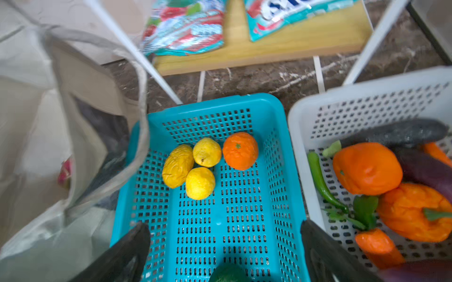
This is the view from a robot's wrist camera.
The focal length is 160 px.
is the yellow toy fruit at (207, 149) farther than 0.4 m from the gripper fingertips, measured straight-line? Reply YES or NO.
NO
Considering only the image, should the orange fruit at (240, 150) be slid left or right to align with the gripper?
left
